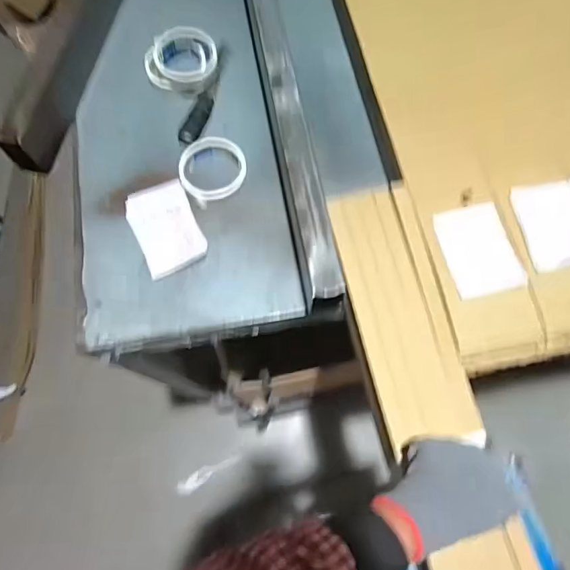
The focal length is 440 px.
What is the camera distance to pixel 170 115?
65.2 centimetres

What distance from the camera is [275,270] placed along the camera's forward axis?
0.582m

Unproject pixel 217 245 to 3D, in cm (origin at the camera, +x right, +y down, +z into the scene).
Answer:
(-9.2, -5.3, 59.1)

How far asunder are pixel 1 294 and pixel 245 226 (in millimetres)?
1222

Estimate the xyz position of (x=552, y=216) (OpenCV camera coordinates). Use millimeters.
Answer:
(321, -82, 539)

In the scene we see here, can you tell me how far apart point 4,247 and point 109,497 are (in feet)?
3.003

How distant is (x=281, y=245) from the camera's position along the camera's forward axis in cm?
58.9

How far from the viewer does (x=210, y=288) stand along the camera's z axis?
577 mm

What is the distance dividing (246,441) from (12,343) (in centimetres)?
80.2

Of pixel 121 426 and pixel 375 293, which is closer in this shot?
pixel 375 293

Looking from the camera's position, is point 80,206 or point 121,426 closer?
point 80,206

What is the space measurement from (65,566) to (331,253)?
1469mm

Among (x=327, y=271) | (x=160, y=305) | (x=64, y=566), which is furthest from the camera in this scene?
(x=64, y=566)

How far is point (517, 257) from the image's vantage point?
51.9 cm

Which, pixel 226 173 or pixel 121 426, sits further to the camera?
pixel 121 426

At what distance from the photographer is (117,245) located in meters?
0.592

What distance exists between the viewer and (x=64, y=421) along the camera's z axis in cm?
143.9

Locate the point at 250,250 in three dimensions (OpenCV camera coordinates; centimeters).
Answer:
(-4.7, -4.6, 59.0)

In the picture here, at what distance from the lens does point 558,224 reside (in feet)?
1.758

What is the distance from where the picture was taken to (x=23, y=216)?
59.58 inches

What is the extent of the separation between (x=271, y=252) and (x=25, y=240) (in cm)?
127.6

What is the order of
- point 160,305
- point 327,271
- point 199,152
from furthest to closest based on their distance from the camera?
point 199,152 > point 160,305 > point 327,271

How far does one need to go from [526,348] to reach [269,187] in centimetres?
37.9
